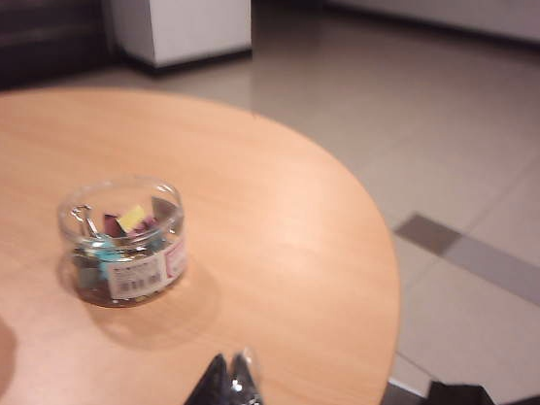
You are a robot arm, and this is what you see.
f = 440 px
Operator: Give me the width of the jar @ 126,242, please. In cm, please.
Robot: Approximately 9.0 cm.
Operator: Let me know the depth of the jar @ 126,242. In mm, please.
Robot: Approximately 337 mm.
